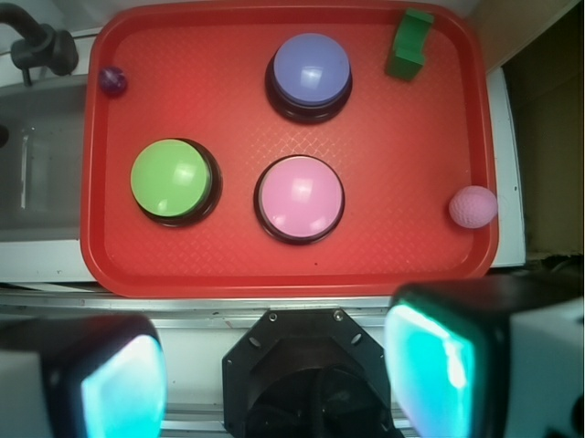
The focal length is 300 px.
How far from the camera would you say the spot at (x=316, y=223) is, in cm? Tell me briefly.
The z-distance from the camera to the spot at (x=316, y=223) is 26.1 centimeters.

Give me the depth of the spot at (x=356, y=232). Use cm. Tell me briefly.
From where the picture was taken, the spot at (x=356, y=232) is about 29.3 centimeters away.

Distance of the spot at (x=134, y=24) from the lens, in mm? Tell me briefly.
The distance from the camera to the spot at (x=134, y=24) is 302 millimeters.

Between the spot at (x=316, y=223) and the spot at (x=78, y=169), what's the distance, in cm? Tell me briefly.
The real-world distance between the spot at (x=316, y=223) and the spot at (x=78, y=169) is approximately 26.3 centimeters.

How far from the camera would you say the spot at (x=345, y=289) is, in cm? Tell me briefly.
The spot at (x=345, y=289) has a depth from the camera of 28.0 centimeters.

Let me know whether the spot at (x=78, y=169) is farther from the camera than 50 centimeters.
No.

